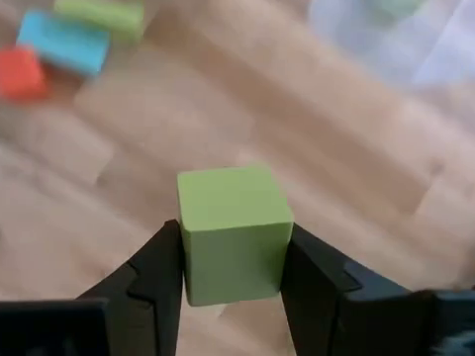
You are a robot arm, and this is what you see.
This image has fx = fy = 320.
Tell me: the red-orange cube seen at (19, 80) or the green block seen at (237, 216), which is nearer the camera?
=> The green block.
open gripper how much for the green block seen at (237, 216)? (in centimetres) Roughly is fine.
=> About 3 cm.
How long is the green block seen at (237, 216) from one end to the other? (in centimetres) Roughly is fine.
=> About 4 cm.
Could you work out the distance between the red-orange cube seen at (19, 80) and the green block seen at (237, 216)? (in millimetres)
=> About 215 mm.
